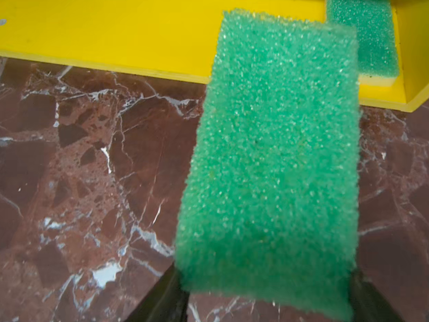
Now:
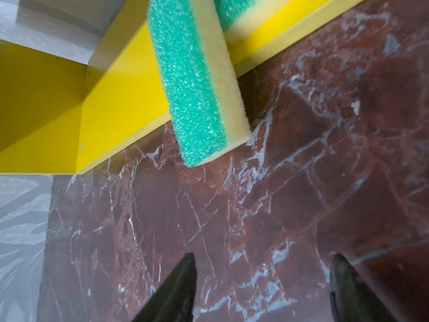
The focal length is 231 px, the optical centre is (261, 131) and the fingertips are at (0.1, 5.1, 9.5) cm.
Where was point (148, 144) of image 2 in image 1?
[170, 89]
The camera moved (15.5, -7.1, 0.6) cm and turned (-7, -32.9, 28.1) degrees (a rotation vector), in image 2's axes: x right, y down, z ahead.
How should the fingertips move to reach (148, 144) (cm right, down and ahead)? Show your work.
In image 1: (170, 89)
Lens distortion: small
Corrected for the turn = (170, 89) rotated by (7, 32.9, -28.1) degrees = (287, 78)
Shift in x = 287 − 148 = 139 px
Pixels from centre = 287 − 261 = 26 px
Depth = (focal length × move right − pixels from centre × move ahead) ÷ shift = (231 × 15.5 − 26 × 0.6) ÷ 139 = (3580.5 − 15.6) ÷ 139 = 3564.9 ÷ 139 = 25.6 cm
Right of the camera = (x − centre x) × depth ÷ focal length = (148 − 261) × 25.6 ÷ 231 = -12.5 cm
Down from the camera = (y − centre y) × depth ÷ focal length = (144 − 131) × 25.6 ÷ 231 = 1.4 cm
Offset = (right, down, depth) − fingertips = (-12.5, 1.4, 25.6) − (0.1, 5.1, 9.5) = (-12.6, -3.7, 16.1) cm
Is that point where the fingertips would close? no
